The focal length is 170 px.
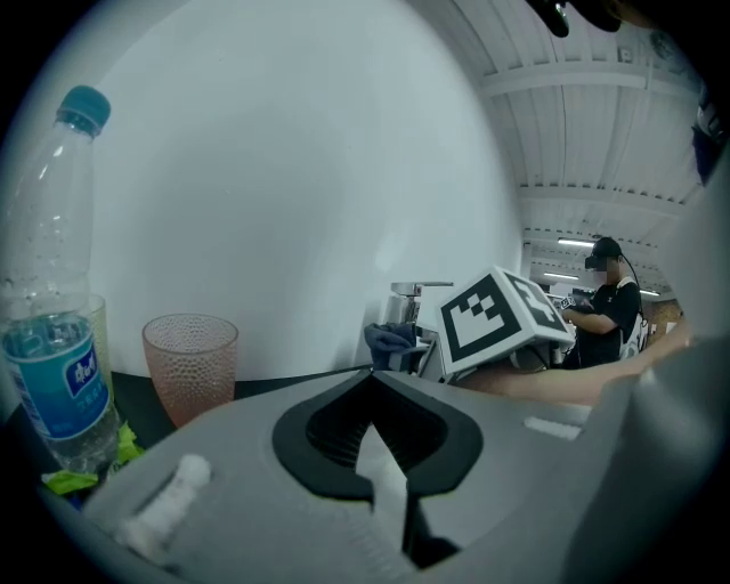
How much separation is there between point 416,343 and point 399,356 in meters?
0.057

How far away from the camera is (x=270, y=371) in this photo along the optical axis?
0.219m

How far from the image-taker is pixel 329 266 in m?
0.259

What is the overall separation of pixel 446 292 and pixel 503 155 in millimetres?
2026

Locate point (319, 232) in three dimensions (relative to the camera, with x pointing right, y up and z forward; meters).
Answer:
(-0.068, 0.083, 0.238)

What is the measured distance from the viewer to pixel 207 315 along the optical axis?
0.515ft

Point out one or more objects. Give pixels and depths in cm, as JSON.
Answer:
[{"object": "cloth", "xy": [387, 338], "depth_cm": 24.5}]

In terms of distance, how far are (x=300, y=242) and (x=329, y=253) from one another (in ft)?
0.156

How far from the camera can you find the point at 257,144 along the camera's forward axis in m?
0.152

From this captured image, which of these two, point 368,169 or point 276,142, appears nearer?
point 276,142

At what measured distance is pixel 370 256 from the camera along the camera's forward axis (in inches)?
12.21

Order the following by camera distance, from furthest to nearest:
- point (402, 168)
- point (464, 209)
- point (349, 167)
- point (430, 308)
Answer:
point (464, 209) → point (430, 308) → point (402, 168) → point (349, 167)

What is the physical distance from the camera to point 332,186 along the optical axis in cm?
23.5

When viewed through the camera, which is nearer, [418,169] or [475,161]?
[418,169]

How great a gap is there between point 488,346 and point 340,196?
0.870ft

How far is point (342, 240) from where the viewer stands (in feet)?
0.871

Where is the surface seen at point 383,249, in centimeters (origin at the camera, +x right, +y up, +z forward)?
(3.3, 7.9, 33.0)

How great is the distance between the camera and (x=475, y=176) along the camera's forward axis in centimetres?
66.0
